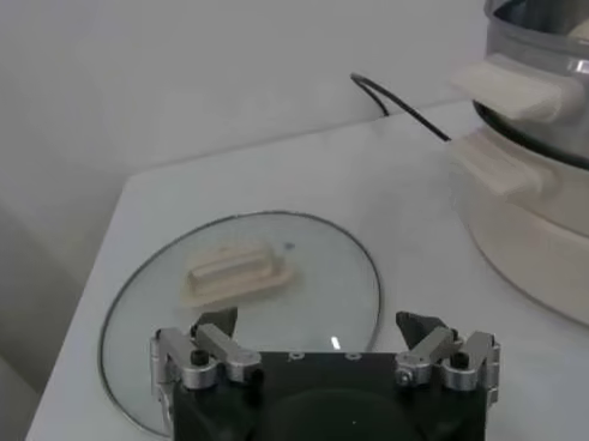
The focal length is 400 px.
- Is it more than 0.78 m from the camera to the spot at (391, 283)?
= No
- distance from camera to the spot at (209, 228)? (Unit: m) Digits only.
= 0.498
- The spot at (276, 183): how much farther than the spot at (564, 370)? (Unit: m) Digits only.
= 0.272
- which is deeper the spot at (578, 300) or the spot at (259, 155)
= spot at (259, 155)
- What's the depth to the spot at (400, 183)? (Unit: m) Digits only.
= 0.523
